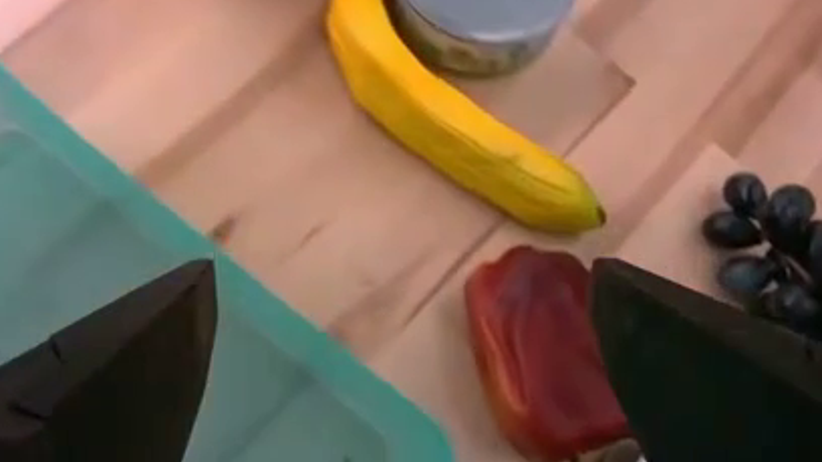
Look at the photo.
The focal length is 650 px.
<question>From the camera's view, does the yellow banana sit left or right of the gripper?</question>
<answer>Right.</answer>
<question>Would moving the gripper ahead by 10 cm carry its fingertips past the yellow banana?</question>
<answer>No.</answer>
